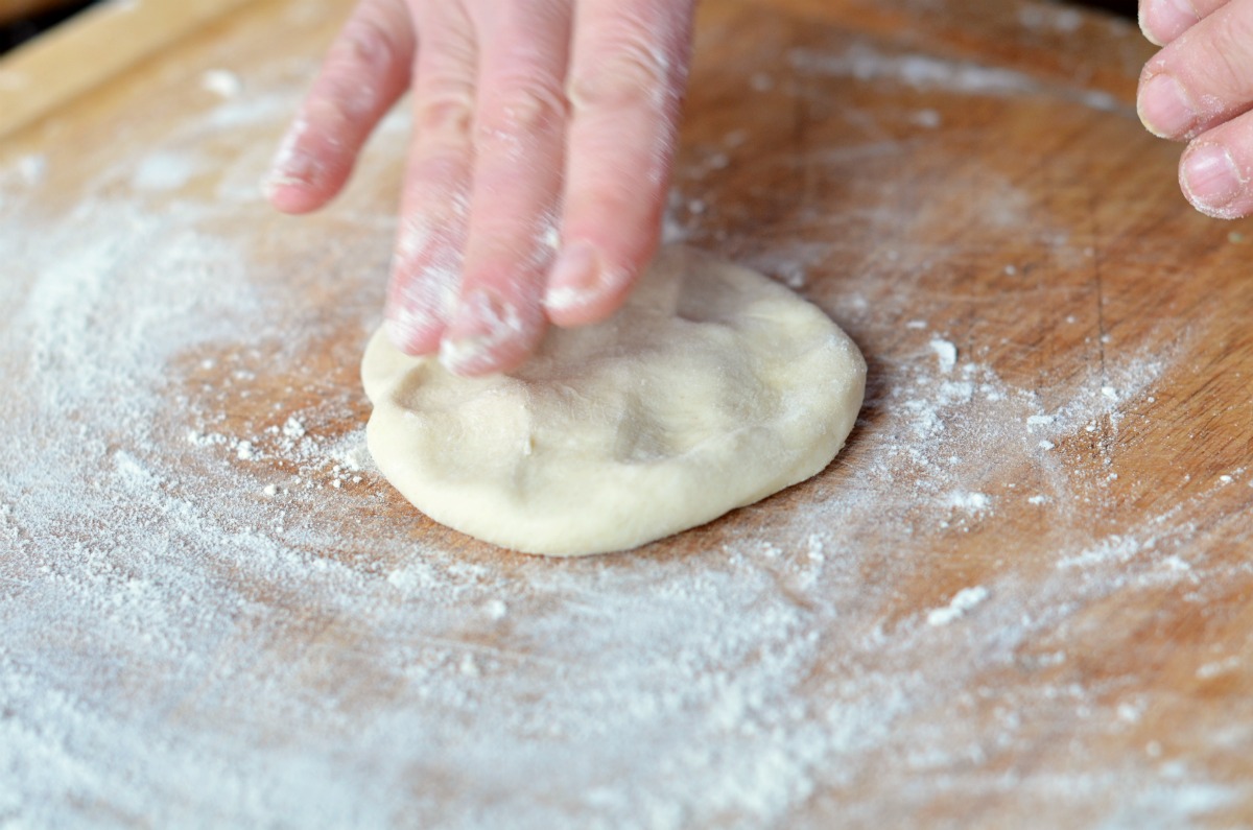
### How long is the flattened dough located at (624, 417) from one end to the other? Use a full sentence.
Taking its longest dimension, the flattened dough located at (624, 417) measures about 8.5 centimetres.

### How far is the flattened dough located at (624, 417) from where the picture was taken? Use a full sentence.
The z-distance from the camera to the flattened dough located at (624, 417) is 31.2 centimetres.

